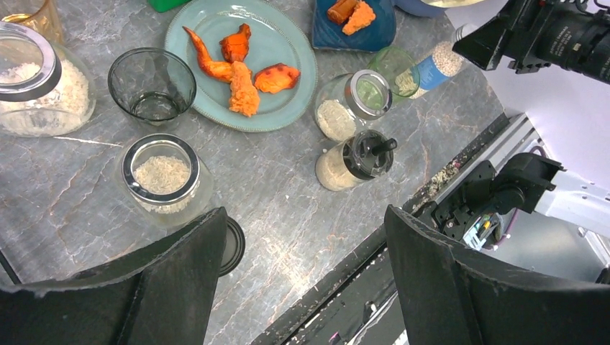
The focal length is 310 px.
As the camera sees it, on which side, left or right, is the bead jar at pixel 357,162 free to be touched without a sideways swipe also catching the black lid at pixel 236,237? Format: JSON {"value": "right"}
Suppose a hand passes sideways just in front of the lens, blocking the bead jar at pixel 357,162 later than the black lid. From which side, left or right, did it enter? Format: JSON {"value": "left"}
